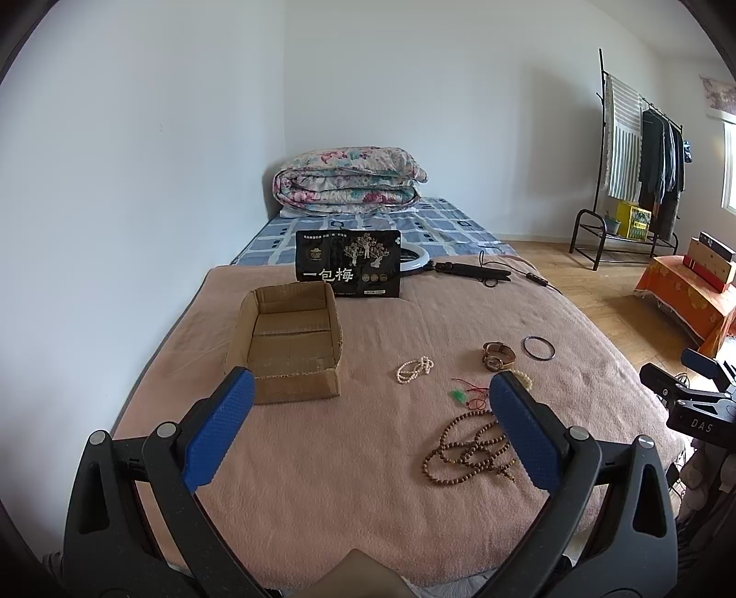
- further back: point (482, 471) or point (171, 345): point (171, 345)
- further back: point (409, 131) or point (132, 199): point (409, 131)
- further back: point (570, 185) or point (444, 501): point (570, 185)
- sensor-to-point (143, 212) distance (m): 0.42
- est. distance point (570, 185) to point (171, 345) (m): 2.59
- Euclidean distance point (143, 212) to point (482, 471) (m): 0.72
